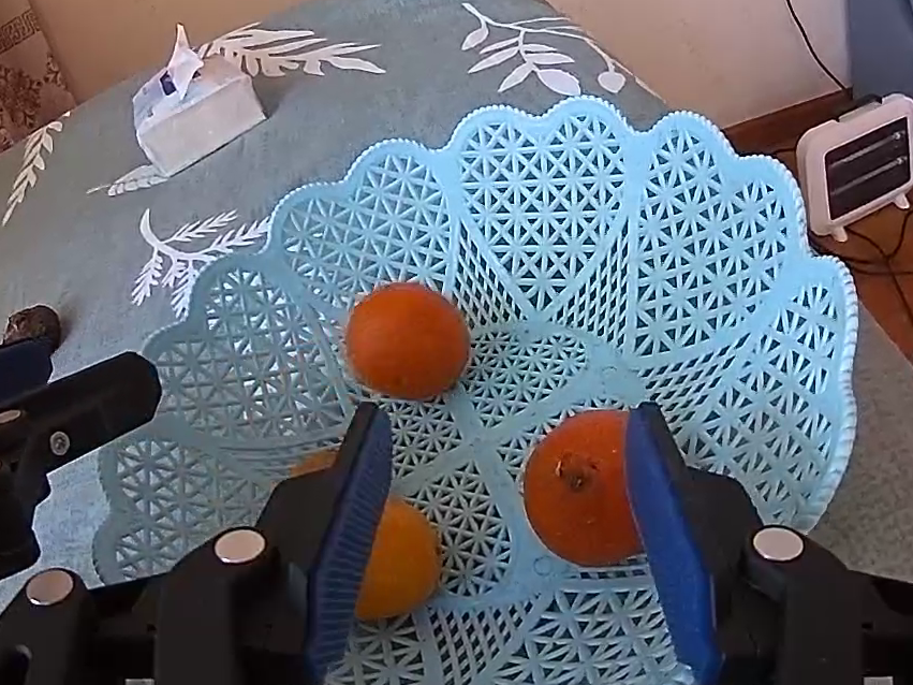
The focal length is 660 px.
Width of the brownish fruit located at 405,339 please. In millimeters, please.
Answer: 40 millimeters
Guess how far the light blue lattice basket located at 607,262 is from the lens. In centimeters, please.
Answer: 22.2 centimeters
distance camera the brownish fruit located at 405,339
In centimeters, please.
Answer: 20.3 centimeters
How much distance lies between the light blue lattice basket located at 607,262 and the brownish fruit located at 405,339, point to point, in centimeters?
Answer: 7.3 centimeters
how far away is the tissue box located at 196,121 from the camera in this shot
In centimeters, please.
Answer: 43.5 centimeters
